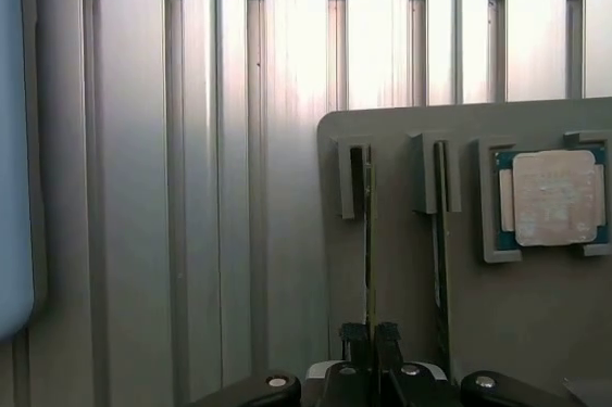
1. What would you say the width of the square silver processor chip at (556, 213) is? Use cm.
Probably around 3.9 cm.
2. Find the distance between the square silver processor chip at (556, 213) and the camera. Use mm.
Close to 194 mm.
